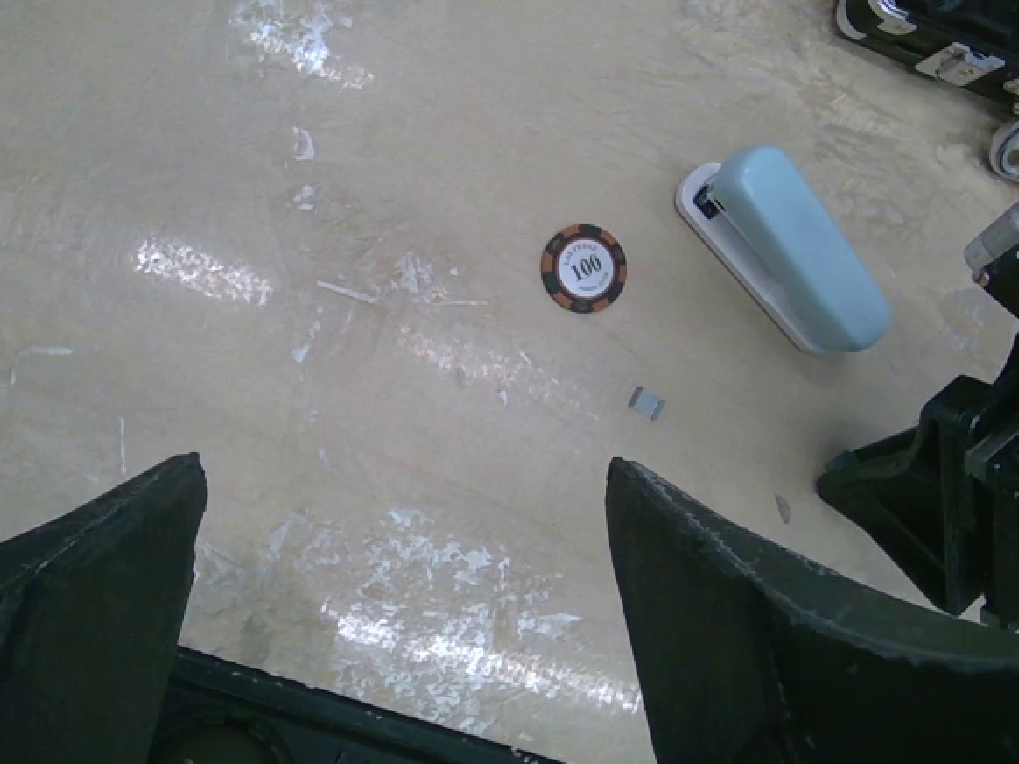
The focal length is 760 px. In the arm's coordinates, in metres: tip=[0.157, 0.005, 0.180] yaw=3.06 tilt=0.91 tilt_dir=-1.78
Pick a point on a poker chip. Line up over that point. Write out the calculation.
Poker chip: pixel (580, 254)
Going straight down, the gripper lands at: (354, 428)
Offset right in the picture ≈ 0.099 m
Offset up in the picture ≈ 0.077 m
Picture right, in the arm's axes = (cos(yaw), sin(yaw)) = (cos(3.06), sin(3.06)) = (-0.997, 0.082)
Picture up, in the arm's axes = (-sin(yaw), cos(yaw)) = (-0.082, -0.997)
Move = offset right × picture right + offset up × picture up = 0.099 × (-0.997, 0.082) + 0.077 × (-0.082, -0.997) = (-0.105, -0.069) m
New position = tip + move = (0.157, 0.005) + (-0.105, -0.069) = (0.052, -0.064) m
Length of the move = √((-0.105)² + (-0.069)²) = 0.126 m
Lined up before the move (within 0.02 m)? 0.126 ≥ 0.02, so no
